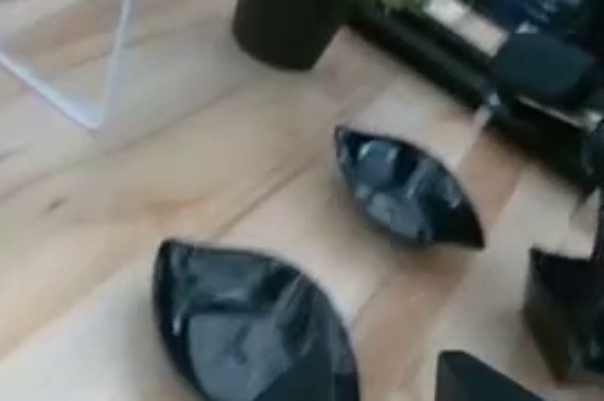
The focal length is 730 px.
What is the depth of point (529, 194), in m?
0.521
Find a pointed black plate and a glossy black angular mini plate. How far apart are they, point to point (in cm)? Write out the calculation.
Pointed black plate: at (246, 315), depth: about 30.8 cm
Glossy black angular mini plate: at (589, 357), depth: about 38.1 cm
Offset in the image plane: about 17.6 cm
Depth offset = 38.1 - 30.8 = 7.3 cm
Total distance = sqrt(offset in the image plane^2 + depth offset^2) = sqrt(17.6^2 + 7.3^2) = 19.1 cm
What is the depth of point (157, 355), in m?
0.303
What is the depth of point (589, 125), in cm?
30.3
